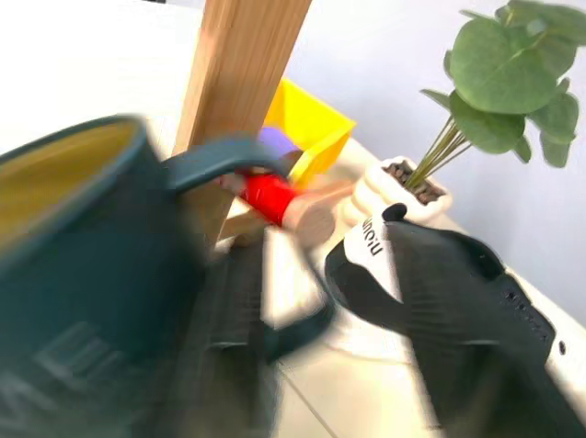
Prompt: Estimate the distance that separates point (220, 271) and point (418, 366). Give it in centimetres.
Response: I get 4.4 centimetres.

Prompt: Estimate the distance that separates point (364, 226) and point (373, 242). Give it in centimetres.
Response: I get 2.1 centimetres.

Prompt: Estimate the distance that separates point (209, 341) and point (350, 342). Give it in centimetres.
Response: I get 26.3 centimetres.

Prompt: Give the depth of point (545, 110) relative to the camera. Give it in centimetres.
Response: It's 31.0 centimetres away.

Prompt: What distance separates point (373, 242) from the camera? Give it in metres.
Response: 0.265 metres, roughly.

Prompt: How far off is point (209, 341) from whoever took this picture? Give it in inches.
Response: Depth: 2.3 inches.

